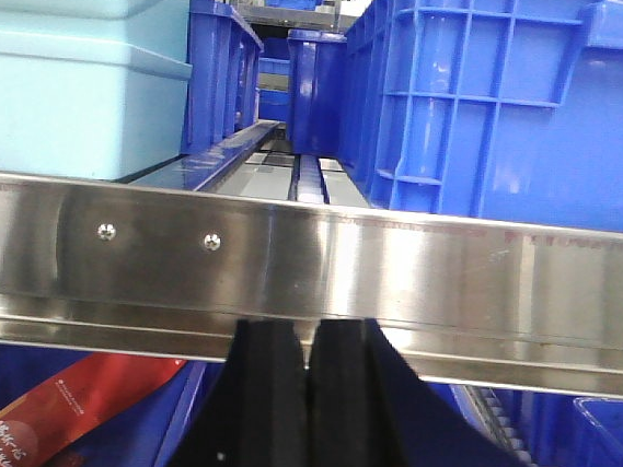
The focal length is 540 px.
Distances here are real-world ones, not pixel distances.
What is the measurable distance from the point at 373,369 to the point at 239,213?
20.0 centimetres

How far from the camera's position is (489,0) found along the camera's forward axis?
1.052 ft

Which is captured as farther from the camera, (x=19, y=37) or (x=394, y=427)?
(x=19, y=37)

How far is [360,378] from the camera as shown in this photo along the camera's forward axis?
0.09m

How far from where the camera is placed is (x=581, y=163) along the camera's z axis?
1.148ft

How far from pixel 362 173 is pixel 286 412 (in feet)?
1.31

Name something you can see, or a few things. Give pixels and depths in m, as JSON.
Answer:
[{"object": "large blue bin", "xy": [502, 97], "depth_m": 0.334}, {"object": "steel shelf rail", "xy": [303, 267], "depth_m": 0.291}]

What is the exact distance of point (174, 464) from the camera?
0.236ft

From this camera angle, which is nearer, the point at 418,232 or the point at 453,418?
the point at 453,418

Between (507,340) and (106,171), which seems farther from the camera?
(106,171)

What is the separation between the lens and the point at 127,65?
39.6cm

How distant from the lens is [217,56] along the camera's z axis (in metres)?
0.62

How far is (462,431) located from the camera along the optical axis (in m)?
0.07

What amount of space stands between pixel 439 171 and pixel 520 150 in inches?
2.06

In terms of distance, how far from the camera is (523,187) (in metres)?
0.35

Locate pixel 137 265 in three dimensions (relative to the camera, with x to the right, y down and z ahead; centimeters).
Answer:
(-9.3, 1.7, 29.0)

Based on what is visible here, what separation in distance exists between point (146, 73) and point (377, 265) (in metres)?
0.28

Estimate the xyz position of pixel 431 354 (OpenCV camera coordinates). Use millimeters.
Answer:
(66, 67, 304)
